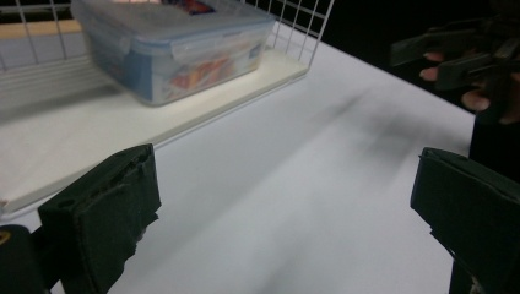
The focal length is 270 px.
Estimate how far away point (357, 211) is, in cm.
23.7
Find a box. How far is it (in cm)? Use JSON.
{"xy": [178, 49], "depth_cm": 23.3}
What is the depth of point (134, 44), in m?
0.218
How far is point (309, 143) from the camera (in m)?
0.296
